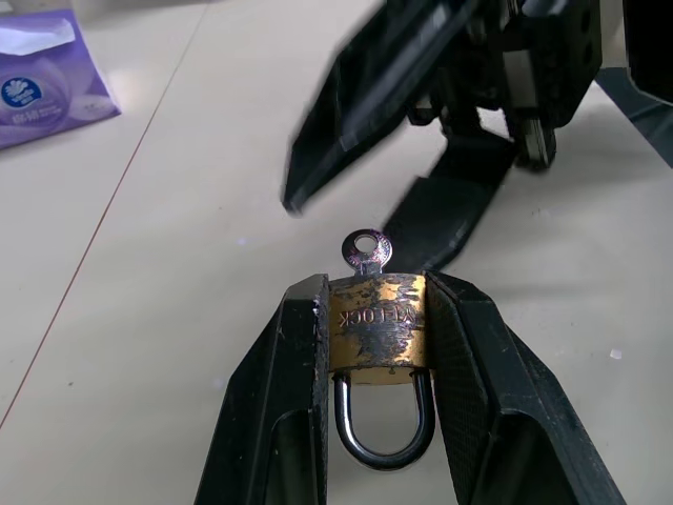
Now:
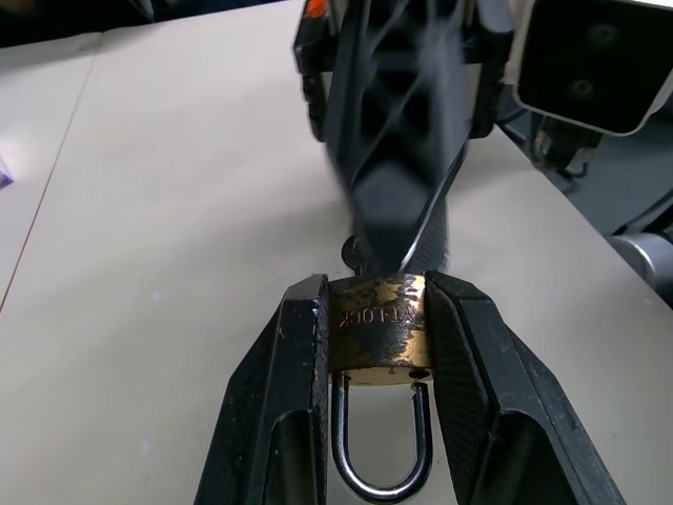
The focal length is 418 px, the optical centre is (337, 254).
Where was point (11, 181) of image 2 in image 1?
[119, 113]
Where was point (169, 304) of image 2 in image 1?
[252, 252]
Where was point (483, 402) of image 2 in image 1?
on the gripper
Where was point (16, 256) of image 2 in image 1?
[115, 182]
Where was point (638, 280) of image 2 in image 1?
out of view
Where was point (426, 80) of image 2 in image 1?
moved
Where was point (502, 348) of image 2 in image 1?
on the gripper
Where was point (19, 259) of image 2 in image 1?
[117, 185]
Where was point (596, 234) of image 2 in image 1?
out of view
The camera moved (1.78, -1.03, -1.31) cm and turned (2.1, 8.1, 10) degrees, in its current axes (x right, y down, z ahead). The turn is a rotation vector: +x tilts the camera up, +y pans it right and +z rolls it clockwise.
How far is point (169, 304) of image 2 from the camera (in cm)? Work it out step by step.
Match in image 1: (252, 252)
Lens distortion: small
Corrected for the turn = (252, 252) rotated by (-2.1, -8.1, -10) degrees = (191, 288)
Shift in x = 191 - 169 = 22 px
Pixels from centre = 191 - 337 = -146 px
Depth = (focal length * move right - pixels from centre * move ahead) / shift = (418 * 1.78 - (-146) * (-1.31)) / 22 = (744.04 - 191.26) / 22 = 552.78 / 22 = 25.1 cm
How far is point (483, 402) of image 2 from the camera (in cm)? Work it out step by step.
Match in image 1: it moves with the camera, so can't triangulate
Depth by eye ≈ 6.0 cm
